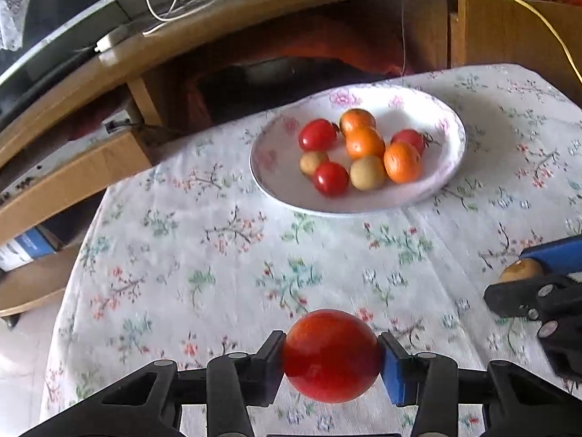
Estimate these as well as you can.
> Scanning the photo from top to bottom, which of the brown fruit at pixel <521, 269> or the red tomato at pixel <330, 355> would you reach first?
The brown fruit.
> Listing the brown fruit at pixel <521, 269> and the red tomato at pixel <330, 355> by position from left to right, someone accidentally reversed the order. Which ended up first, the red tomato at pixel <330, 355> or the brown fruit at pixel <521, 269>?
The brown fruit.
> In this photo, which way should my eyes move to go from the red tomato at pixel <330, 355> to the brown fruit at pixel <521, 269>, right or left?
Right.
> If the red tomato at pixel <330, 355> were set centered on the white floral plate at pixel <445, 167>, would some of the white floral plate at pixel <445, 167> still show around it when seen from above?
Yes.
